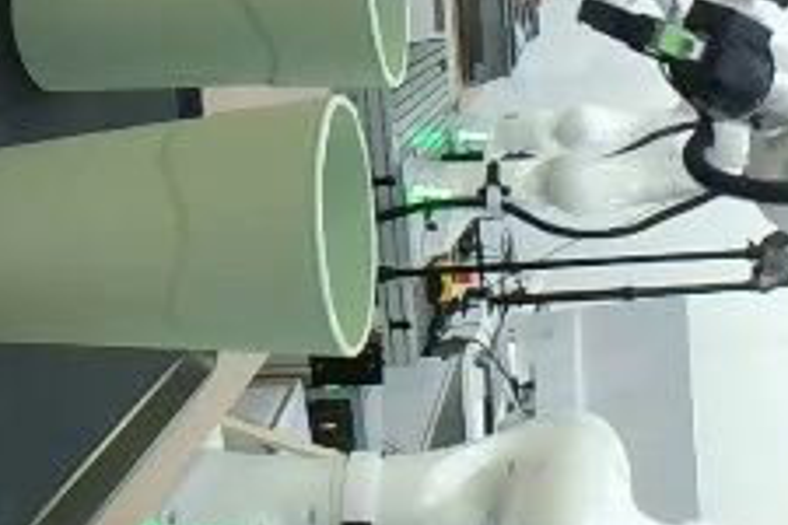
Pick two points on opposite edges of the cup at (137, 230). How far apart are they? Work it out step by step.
Actual size ≈ 7.2 cm
Edge pixels: (121, 129), (156, 347)
Apparent size = √((156 - 121)² + (347 - 129)²) = 221 px
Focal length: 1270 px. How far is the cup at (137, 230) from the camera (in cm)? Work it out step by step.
Distance from the camera = focal length · actual size / apparent size = 1270 · 7.2 / 221 = 41.4 cm
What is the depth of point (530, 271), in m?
3.102
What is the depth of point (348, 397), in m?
2.894
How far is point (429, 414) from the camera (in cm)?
300.4
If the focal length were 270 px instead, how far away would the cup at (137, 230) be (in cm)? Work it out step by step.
Distance from the camera = focal length · actual size / apparent size = 270 · 7.2 / 221 = 8.8 cm
